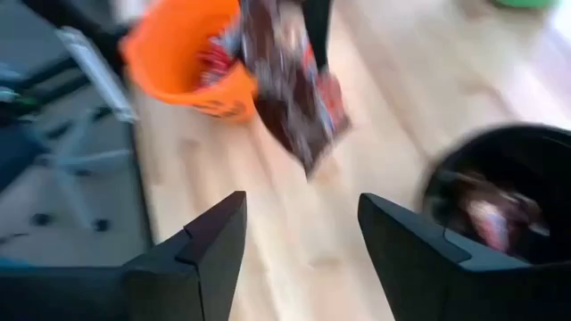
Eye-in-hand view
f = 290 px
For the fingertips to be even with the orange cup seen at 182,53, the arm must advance 32.5 cm.
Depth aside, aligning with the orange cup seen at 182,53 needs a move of 15.1 cm left and 5.0 cm up.
